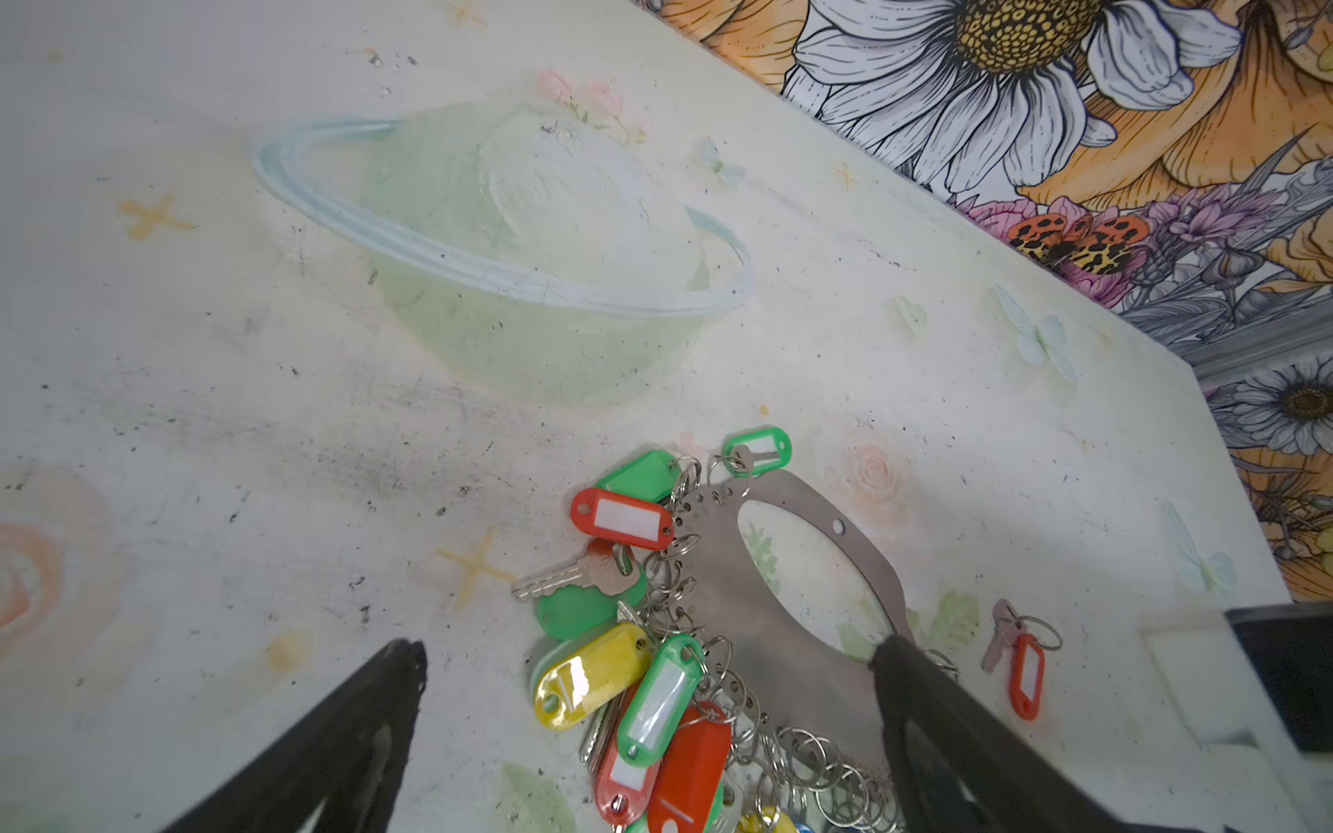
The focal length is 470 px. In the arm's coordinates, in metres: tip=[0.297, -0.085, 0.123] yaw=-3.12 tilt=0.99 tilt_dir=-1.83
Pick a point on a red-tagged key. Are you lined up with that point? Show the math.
Red-tagged key: at (622, 518)
Going straight down, the gripper lands at: (533, 663)
Offset right in the image ≈ 0.032 m
Offset up in the image ≈ 0.054 m
Image right, in the arm's axes = (cos(yaw), sin(yaw)) = (cos(-3.12), sin(-3.12)) = (-1.000, -0.022)
Image up, in the arm's axes = (-sin(yaw), cos(yaw)) = (0.022, -1.000)
Move = offset right × image right + offset up × image up = 0.032 × (-1.000, -0.022) + 0.054 × (0.022, -1.000) = (-0.031, -0.055) m
New position = tip + move = (0.297, -0.085) + (-0.031, -0.055) = (0.266, -0.140) m
Length of the move = √((-0.031)² + (-0.055)²) = 0.063 m
Lined up (within 0.02 m)? 0.063 ≥ 0.02, so no
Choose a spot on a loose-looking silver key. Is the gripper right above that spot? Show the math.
Loose-looking silver key: at (594, 570)
Going straight down, the gripper lands at: (533, 663)
Offset right in the image ≈ 0.022 m
Offset up in the image ≈ 0.034 m
Image right, in the arm's axes = (cos(yaw), sin(yaw)) = (cos(-3.12), sin(-3.12)) = (-1.000, -0.022)
Image up, in the arm's axes = (-sin(yaw), cos(yaw)) = (0.022, -1.000)
Move = offset right × image right + offset up × image up = 0.022 × (-1.000, -0.022) + 0.034 × (0.022, -1.000) = (-0.021, -0.034) m
New position = tip + move = (0.297, -0.085) + (-0.021, -0.034) = (0.276, -0.119) m
Length of the move = √((-0.021)² + (-0.034)²) = 0.040 m
Lined up (within 0.02 m)? 0.040 ≥ 0.02, so no
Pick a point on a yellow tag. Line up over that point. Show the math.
Yellow tag: at (580, 684)
Going straight down, the gripper lands at: (533, 663)
Offset right in the image ≈ 0.017 m
Offset up in the image ≈ -0.006 m
Image right, in the arm's axes = (cos(yaw), sin(yaw)) = (cos(-3.12), sin(-3.12)) = (-1.000, -0.022)
Image up, in the arm's axes = (-sin(yaw), cos(yaw)) = (0.022, -1.000)
Move = offset right × image right + offset up × image up = 0.017 × (-1.000, -0.022) + (-0.006) × (0.022, -1.000) = (-0.017, 0.006) m
New position = tip + move = (0.297, -0.085) + (-0.017, 0.006) = (0.280, -0.079) m
Length of the move = √((-0.017)² + 0.006²) = 0.018 m
Lined up to begin with (within 0.02 m)? 0.018 < 0.02, so yes
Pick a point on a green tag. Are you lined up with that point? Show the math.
Green tag: at (646, 481)
Going straight down, the gripper lands at: (533, 663)
Offset right in the image ≈ 0.046 m
Offset up in the image ≈ 0.074 m
Image right, in the arm's axes = (cos(yaw), sin(yaw)) = (cos(-3.12), sin(-3.12)) = (-1.000, -0.022)
Image up, in the arm's axes = (-sin(yaw), cos(yaw)) = (0.022, -1.000)
Move = offset right × image right + offset up × image up = 0.046 × (-1.000, -0.022) + 0.074 × (0.022, -1.000) = (-0.044, -0.075) m
New position = tip + move = (0.297, -0.085) + (-0.044, -0.075) = (0.253, -0.160) m
Length of the move = √((-0.044)² + (-0.075)²) = 0.087 m
Lined up (within 0.02 m)? 0.087 ≥ 0.02, so no
